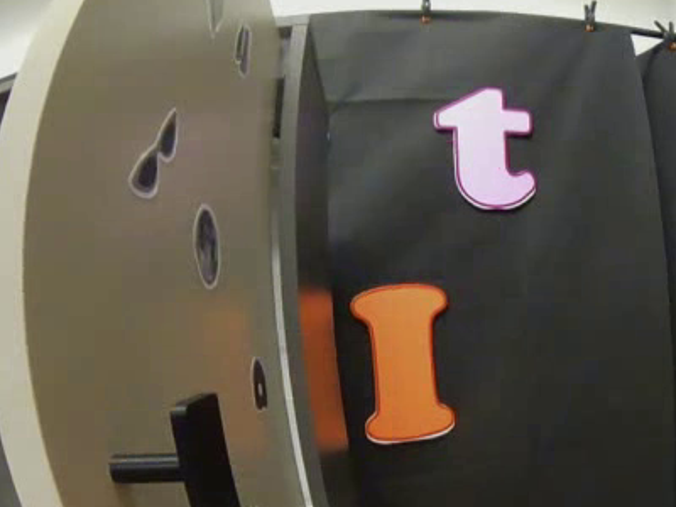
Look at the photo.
In the actual world, the spot at pixel x=467, y=484 is how far from the spot at pixel x=382, y=252? [cm] 19.9 cm
Distance, the spot at pixel x=548, y=431 to the spot at pixel x=649, y=158? [cm] 26.3 cm
Need depth of the spot at pixel x=490, y=480 from the camera. [cm] 34.6 cm
Tell me how far into the scene the spot at pixel x=649, y=158 sits, measured from the camera. [cm] 37.8 cm
Give me the depth of the spot at pixel x=467, y=484. [cm] 34.8 cm
